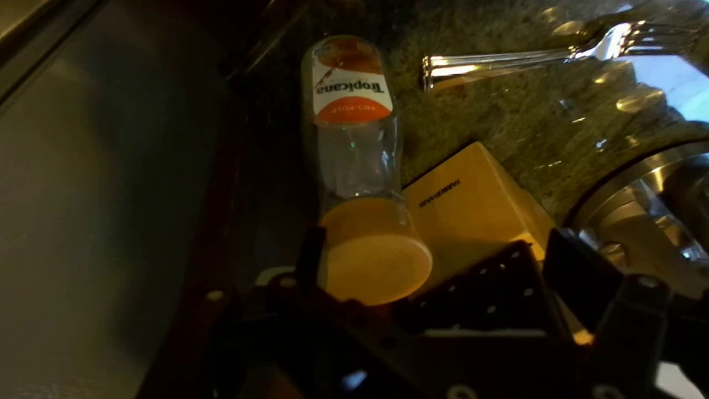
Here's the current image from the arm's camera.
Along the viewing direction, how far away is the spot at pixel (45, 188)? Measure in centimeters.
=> roughly 20.4 centimeters
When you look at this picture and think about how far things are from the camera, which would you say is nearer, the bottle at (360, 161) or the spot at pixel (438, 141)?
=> the bottle at (360, 161)
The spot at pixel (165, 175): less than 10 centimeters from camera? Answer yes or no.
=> no
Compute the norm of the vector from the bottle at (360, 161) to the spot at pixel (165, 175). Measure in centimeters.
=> roughly 14.2 centimeters
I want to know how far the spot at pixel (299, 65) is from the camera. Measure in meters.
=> roughly 0.306 meters
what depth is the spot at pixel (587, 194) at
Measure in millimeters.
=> roughly 417 millimeters
